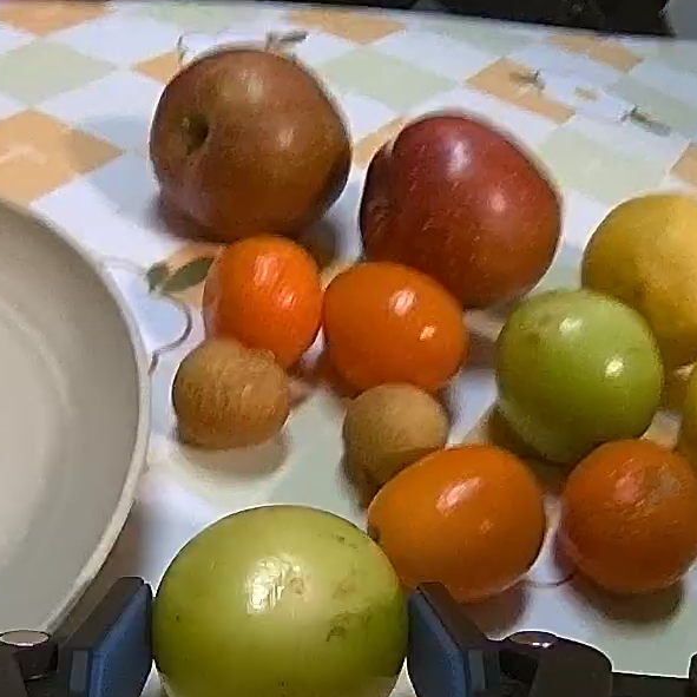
Q: Need to know the nearer one: the green fruit at pixel (276,635) or the green apple at pixel (577,363). Tell me briefly.
A: Looks like the green fruit.
Q: Judging from the image, how far is the green fruit at pixel (276,635) from the red apple at pixel (453,203)? Tell me briefly.
A: About 0.143m apart.
Q: What does the red apple at pixel (453,203) measure across? Tell me briefly.
A: Best guess: 0.060m.
